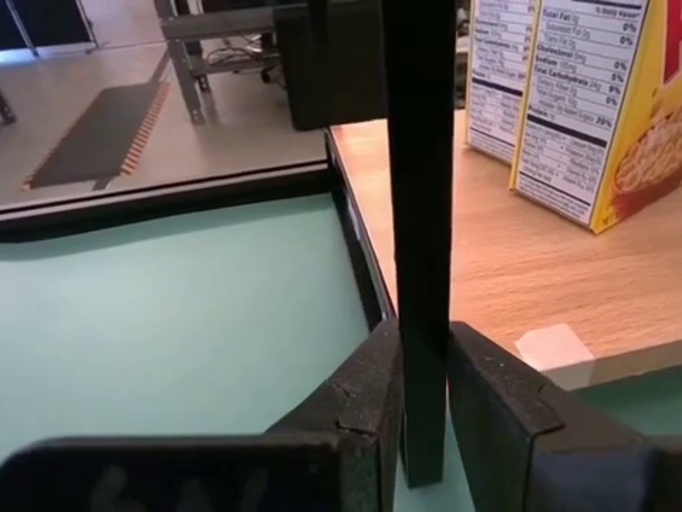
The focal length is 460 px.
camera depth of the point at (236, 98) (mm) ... 3146
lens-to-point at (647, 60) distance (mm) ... 143
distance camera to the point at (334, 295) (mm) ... 229
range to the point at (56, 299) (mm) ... 247
